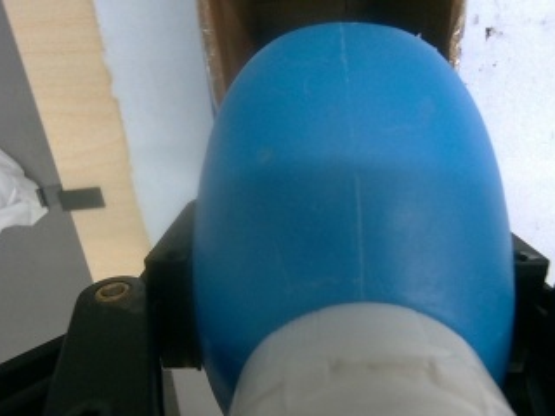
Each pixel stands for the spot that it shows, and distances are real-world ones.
the point at (411, 71) / the point at (503, 337) distance:
5.3 cm
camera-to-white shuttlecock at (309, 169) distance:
white shuttlecock not visible
farther item, the point at (118, 227) vs the point at (56, 257):
the point at (56, 257)
bottle in view:
true
